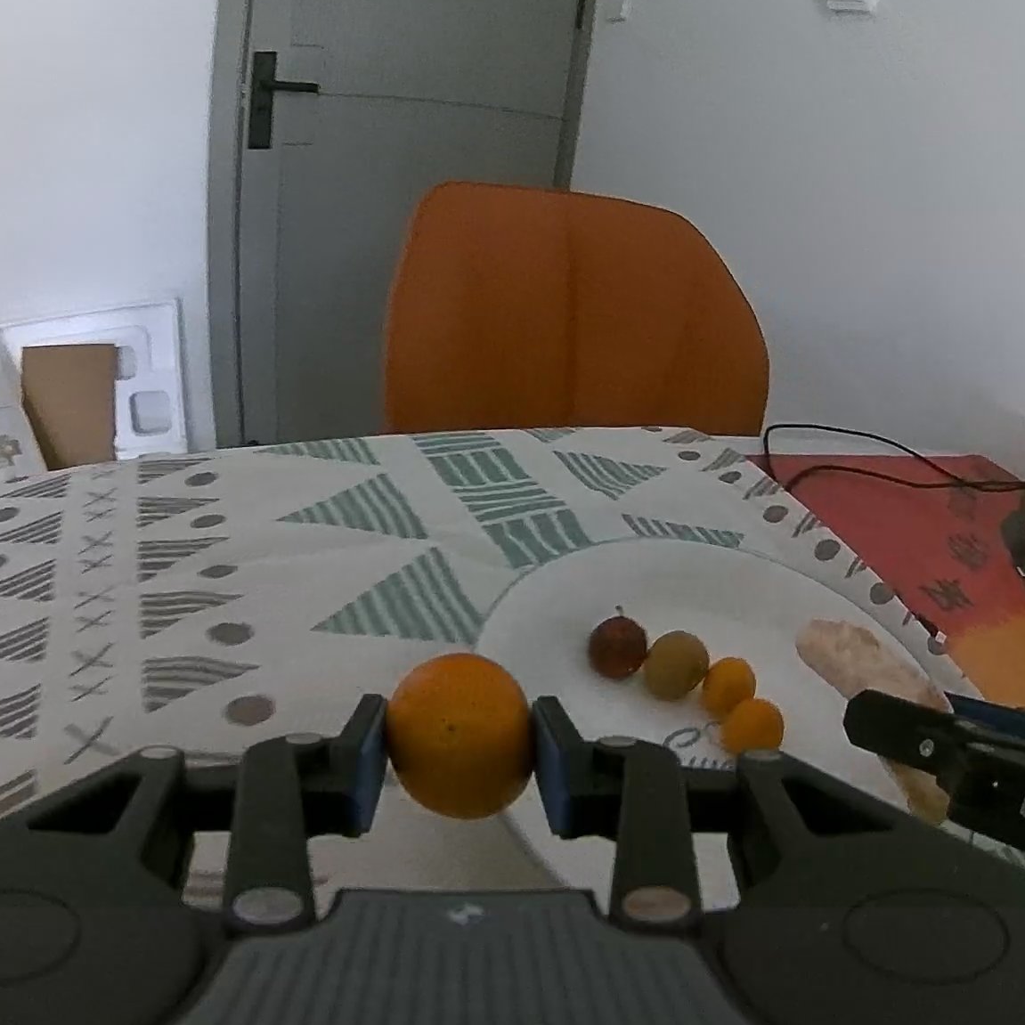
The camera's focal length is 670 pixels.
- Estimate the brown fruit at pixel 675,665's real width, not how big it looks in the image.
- around 30 millimeters
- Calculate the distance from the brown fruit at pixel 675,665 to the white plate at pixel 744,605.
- around 60 millimeters
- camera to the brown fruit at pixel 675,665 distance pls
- around 259 millimeters
